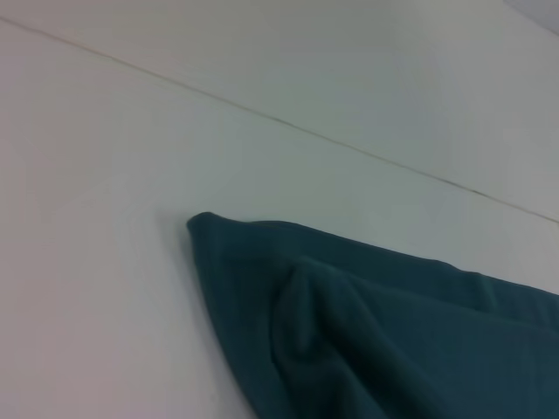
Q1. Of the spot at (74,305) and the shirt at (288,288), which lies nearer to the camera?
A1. The spot at (74,305)

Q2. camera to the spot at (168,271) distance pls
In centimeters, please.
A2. 22.4 cm

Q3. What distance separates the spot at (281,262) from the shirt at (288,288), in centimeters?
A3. 1.7 cm

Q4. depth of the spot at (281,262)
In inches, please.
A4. 10.0 in

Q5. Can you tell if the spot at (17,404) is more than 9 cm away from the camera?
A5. Yes

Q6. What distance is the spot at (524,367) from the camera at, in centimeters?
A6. 29.5 cm

